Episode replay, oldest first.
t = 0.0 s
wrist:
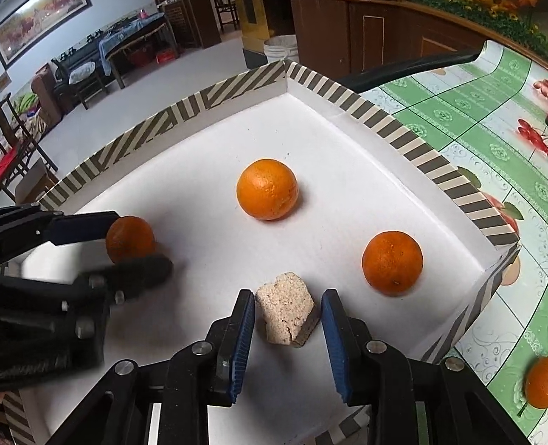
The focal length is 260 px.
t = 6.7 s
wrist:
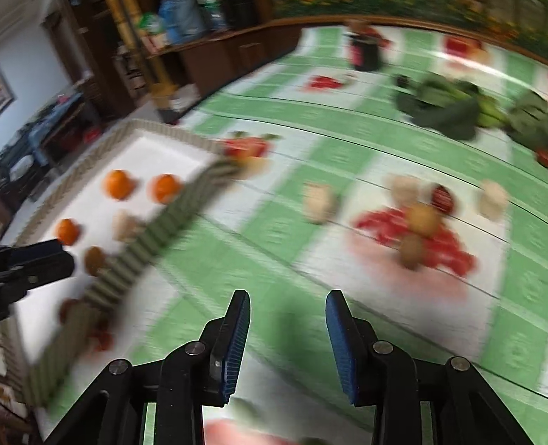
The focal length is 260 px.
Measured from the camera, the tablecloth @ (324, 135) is 26.2 centimeters away.
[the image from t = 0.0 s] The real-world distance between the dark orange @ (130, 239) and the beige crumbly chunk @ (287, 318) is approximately 9.6 centimeters.
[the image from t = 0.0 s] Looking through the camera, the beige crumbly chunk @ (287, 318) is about 10.6 centimeters away.
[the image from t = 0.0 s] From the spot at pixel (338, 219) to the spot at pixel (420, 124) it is 14.0 centimeters.
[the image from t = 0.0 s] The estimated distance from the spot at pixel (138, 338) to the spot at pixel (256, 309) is 7.4 centimeters.
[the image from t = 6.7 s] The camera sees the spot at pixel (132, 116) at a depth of 296.4 centimeters.
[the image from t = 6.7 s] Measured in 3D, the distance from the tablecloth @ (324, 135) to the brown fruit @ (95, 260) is 25.8 centimeters.
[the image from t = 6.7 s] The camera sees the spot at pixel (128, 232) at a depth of 22.1 centimeters.
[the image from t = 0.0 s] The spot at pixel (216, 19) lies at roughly 296.2 centimeters from the camera.
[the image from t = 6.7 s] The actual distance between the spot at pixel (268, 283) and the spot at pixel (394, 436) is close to 13.7 centimeters.
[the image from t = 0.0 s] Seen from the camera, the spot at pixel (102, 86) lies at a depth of 266.7 centimeters.
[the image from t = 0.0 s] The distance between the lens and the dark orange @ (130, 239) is 13.2 centimeters.
